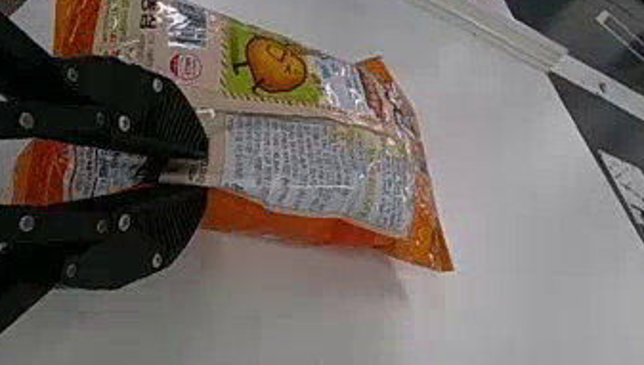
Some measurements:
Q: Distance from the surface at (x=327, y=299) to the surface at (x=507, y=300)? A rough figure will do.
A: 15 centimeters
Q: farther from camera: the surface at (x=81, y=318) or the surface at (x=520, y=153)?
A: the surface at (x=520, y=153)
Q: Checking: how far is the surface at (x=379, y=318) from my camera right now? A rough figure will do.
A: 24 centimeters
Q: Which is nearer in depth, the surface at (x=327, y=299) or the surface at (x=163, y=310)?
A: the surface at (x=163, y=310)
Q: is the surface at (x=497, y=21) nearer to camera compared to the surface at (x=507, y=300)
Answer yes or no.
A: no
